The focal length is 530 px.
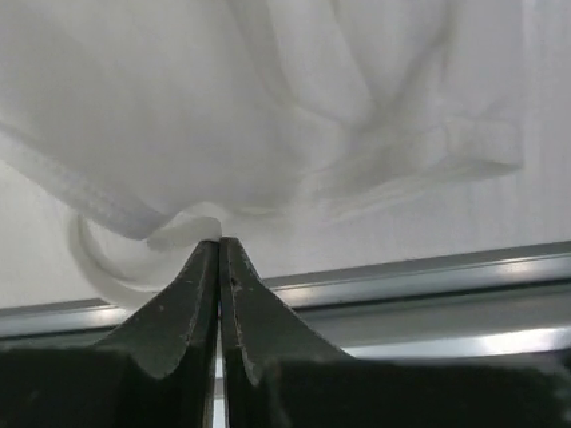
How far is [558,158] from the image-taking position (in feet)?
0.491

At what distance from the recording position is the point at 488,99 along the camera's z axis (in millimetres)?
143

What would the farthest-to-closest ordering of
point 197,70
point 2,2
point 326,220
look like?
point 326,220
point 197,70
point 2,2

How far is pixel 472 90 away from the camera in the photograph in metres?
0.142

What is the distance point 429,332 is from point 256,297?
0.316 feet

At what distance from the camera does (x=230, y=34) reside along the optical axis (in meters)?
0.133

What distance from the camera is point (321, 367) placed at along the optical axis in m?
0.035

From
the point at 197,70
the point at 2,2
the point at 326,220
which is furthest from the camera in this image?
the point at 326,220

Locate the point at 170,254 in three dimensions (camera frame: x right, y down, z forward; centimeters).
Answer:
(-3.8, 1.3, 17.1)

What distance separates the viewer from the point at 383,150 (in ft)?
0.495

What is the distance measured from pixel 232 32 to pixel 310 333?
83 mm

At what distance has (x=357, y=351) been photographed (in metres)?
0.184

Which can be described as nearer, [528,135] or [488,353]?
[528,135]

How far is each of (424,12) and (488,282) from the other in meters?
0.087

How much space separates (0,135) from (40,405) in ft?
0.362

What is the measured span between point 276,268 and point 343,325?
0.032 meters

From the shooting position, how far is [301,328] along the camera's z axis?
8.8cm

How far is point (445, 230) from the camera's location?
161mm

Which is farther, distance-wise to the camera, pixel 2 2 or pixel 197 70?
pixel 197 70

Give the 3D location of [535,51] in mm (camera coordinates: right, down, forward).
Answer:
(64, -42, 137)

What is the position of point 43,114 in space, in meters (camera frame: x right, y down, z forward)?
(-0.062, -0.025, 0.127)

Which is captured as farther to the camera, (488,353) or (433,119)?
(488,353)

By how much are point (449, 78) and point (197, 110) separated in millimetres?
68
